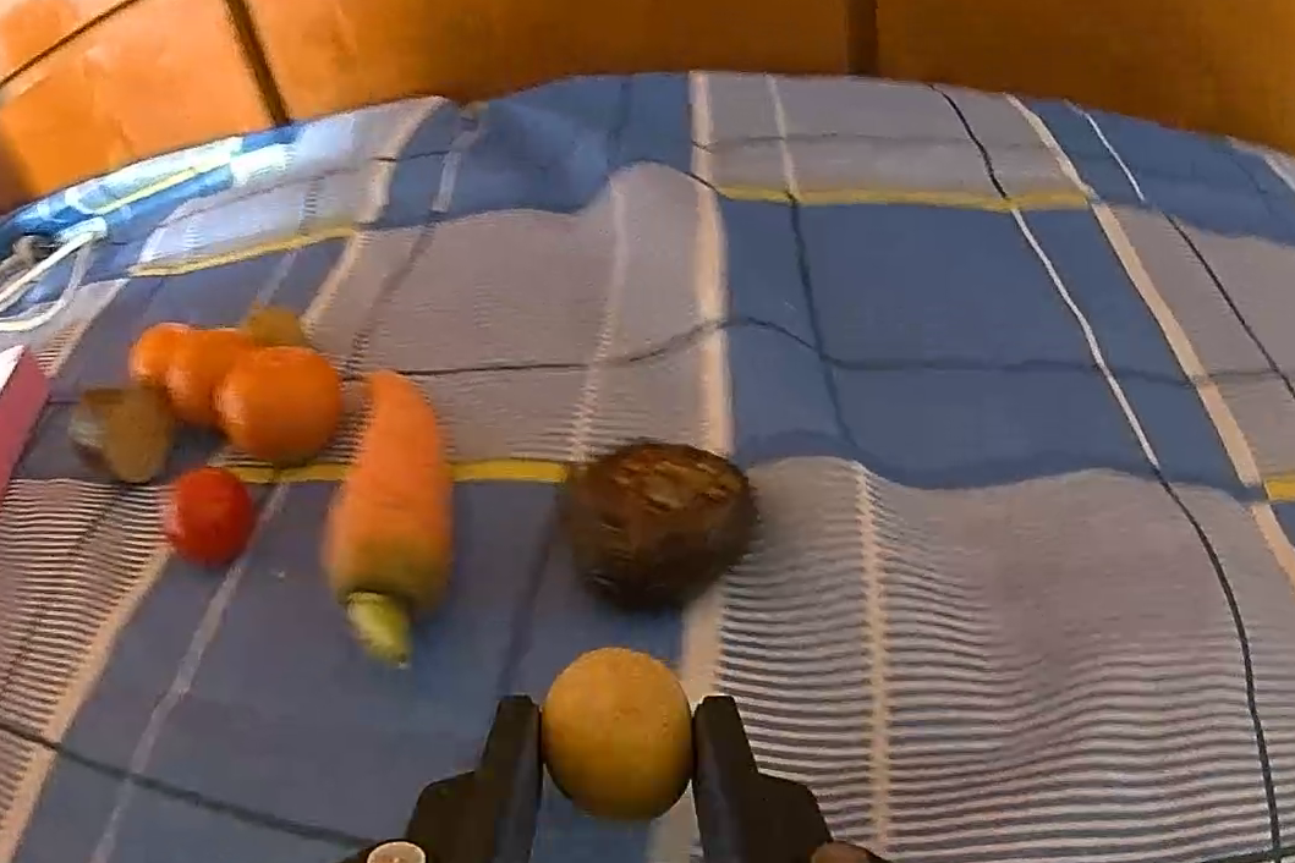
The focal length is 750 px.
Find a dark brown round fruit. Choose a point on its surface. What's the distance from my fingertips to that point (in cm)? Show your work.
Where the fingertips would meet: pixel (620, 724), depth: about 12.9 cm
Dark brown round fruit: pixel (657, 522), depth: about 16.1 cm
Forward = object depth - fingertip depth = 16.1 - 12.9 = 3.2 cm
Right of the fingertips: about 0.8 cm
Down from the fingertips: about -3.5 cm
Distance = sqrt(forward^2 + right^2 + down^2) = sqrt(3.2^2 + 0.8^2 + (-3.5)^2) = 4.8 cm
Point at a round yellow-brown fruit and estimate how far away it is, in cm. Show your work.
Pixel: (618, 735)
Opposite edges: (614, 647), (619, 820)
Size in pixels = sqrt((619 - 614)^2 + (820 - 647)^2) = 173 px
Actual size: about 2.8 cm
Distance = focal length * actual size / size in pixels = 750 * 2.8 / 173 = 12.1 cm
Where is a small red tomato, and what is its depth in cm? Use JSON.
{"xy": [210, 512], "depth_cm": 19.5}
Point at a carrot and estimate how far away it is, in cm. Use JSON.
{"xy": [393, 506], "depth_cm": 17.0}
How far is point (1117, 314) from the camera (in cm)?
21.5
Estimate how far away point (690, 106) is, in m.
0.341
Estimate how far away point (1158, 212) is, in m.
0.251
